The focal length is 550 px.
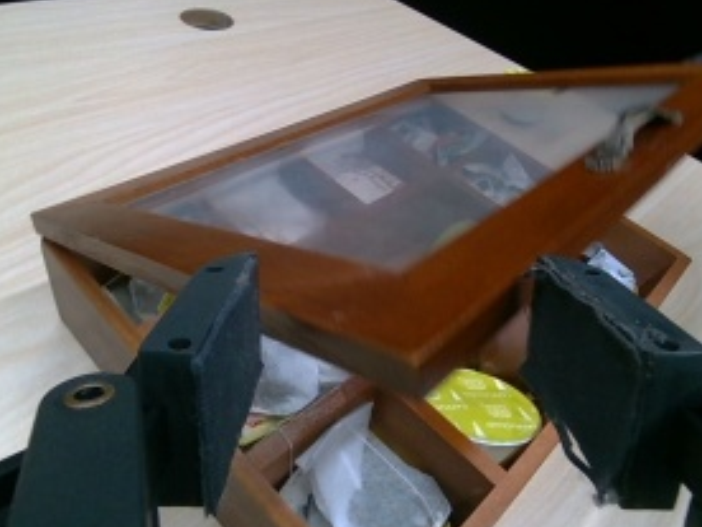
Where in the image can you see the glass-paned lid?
(410,194)

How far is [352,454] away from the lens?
0.195 meters

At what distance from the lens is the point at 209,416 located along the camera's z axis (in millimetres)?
73

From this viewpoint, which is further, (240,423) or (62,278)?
(62,278)

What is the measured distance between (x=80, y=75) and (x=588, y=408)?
1.427ft

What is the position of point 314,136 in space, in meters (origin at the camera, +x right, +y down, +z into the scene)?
(-0.020, -0.071, 0.308)

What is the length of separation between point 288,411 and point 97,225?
9.8 centimetres

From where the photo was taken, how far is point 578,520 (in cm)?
23.3

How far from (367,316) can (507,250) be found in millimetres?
40

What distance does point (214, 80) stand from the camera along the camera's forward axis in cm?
44.2

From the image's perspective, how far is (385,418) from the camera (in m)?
0.205

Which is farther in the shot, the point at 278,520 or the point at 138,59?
the point at 138,59

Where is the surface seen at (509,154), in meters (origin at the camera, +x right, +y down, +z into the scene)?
(0.064, -0.044, 0.223)

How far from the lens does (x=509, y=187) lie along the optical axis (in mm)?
187

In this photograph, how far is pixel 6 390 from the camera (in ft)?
0.739

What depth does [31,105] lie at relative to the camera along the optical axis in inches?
14.55

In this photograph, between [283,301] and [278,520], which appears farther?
[278,520]

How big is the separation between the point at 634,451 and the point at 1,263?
0.952ft
